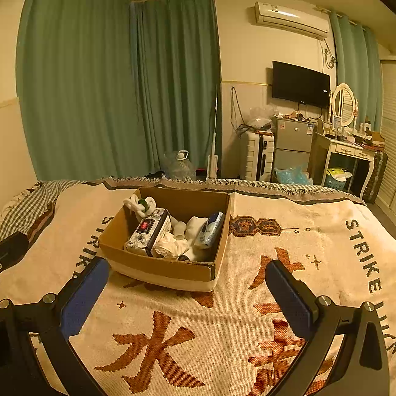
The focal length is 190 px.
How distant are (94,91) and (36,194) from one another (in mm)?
954

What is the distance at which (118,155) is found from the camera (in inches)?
63.38

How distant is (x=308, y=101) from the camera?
64.78 inches

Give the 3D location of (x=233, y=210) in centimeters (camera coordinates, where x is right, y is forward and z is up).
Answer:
(9.8, 51.5, -3.3)

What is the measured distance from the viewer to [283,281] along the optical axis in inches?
3.35

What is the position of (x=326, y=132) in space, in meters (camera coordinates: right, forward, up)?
(1.430, 1.636, 0.730)

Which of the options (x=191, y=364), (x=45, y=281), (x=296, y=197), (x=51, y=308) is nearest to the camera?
(x=51, y=308)

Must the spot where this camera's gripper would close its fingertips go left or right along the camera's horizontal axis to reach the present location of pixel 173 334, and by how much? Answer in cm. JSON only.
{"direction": "left", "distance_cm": 3.2}

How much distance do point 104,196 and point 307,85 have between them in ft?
7.241

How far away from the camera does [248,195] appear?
57.8 centimetres

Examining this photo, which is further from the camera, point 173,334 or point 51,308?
point 173,334

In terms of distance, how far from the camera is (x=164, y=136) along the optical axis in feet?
7.199

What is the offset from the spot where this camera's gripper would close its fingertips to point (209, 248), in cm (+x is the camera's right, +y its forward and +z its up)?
(2.7, 21.2, -5.2)

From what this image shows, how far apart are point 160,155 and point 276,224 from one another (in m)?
2.047

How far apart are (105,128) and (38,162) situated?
714mm

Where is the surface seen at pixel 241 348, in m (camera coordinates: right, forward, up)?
(0.073, 0.221, -0.237)

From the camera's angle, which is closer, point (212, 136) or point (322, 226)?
point (322, 226)

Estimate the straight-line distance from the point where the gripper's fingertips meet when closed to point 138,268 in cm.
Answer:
20.9

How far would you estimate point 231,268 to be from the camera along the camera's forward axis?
14.62 inches

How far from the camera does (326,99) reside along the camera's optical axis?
61.66 inches

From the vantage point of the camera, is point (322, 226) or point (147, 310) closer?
point (147, 310)

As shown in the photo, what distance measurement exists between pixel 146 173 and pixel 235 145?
1.130 meters

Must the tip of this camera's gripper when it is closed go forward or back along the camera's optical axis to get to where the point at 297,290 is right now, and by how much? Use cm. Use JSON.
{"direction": "back", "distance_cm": 5.4}

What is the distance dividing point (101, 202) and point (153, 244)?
344mm

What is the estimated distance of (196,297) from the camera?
320 mm

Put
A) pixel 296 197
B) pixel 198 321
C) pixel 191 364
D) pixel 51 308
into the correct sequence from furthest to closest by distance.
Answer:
pixel 296 197 > pixel 198 321 > pixel 191 364 > pixel 51 308

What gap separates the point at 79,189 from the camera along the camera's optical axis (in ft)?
1.985
